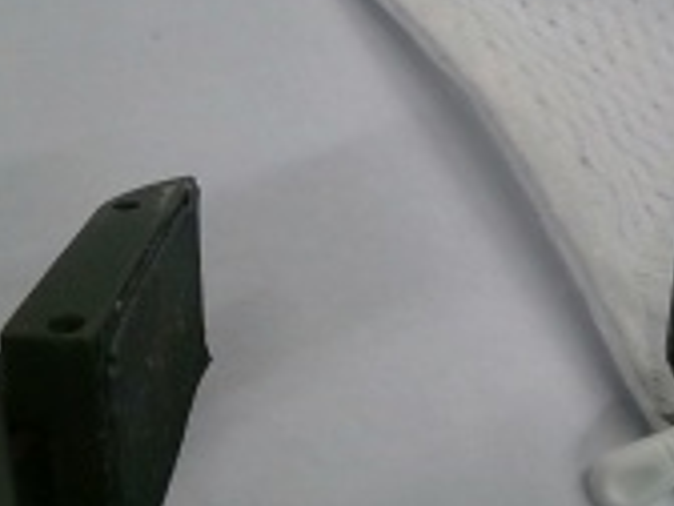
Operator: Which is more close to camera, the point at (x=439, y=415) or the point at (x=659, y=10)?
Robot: the point at (x=439, y=415)
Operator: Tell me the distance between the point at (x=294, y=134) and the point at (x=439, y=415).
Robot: roughly 5.5cm
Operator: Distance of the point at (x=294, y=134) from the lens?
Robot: roughly 15.5cm
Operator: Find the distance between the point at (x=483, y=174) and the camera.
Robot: roughly 16.6cm
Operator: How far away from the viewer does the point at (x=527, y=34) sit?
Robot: roughly 18.0cm
